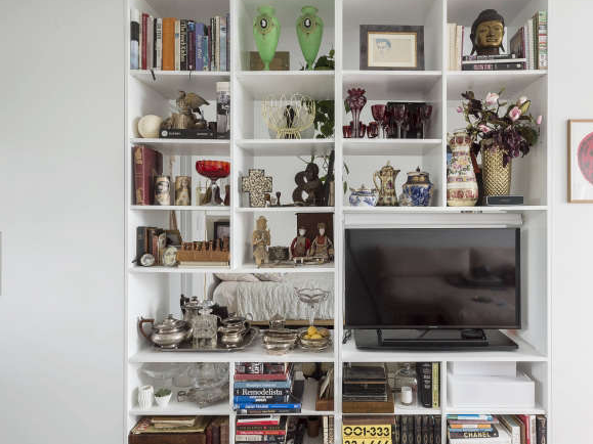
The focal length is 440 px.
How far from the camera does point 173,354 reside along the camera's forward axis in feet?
7.50

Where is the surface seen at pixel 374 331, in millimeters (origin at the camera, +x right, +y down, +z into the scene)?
(447, 626, 2465)

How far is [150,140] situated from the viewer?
7.33 feet

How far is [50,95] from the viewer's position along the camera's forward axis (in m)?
2.26

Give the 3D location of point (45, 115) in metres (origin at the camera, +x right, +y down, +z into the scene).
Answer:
(-1.25, -0.54, 2.26)

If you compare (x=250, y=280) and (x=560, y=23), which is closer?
(x=560, y=23)

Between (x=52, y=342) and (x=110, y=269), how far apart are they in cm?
46

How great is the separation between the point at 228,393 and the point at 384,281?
104cm

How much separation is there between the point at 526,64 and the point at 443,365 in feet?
5.16

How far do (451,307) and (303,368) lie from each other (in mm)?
926

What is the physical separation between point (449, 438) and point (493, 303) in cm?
71

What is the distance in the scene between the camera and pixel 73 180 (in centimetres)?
226

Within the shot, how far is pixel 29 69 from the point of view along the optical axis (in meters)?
2.26

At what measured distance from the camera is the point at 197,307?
244cm

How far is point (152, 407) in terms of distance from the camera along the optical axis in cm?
228

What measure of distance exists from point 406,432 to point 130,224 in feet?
5.71

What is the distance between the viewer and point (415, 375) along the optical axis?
245 cm

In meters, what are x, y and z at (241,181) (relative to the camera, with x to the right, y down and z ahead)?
(-0.29, -0.21, 2.31)

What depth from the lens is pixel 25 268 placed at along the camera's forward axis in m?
2.29

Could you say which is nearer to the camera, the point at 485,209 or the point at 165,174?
the point at 485,209
